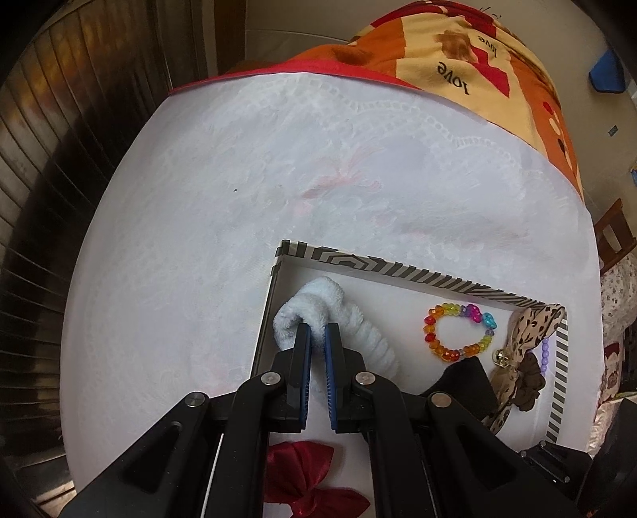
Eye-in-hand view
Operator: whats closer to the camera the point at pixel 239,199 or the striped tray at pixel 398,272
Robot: Looks like the striped tray.
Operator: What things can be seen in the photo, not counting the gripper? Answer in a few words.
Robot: A tray with striped edges, a fluffy white band, a colourful beaded bracelet, a red bow, a spotted fabric accessory, a purple beaded strand, and orange-and-red fabric.
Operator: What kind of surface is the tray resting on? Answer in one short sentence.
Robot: It is resting on a surface with a white, patterned covering.
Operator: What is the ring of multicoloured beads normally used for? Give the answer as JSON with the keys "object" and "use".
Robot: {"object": "beaded bracelet", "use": "worn around the wrist as jewellery"}
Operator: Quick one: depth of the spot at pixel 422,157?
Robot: Depth: 19.5 cm.
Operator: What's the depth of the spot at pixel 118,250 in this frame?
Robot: The camera is 15.0 cm from the spot at pixel 118,250.
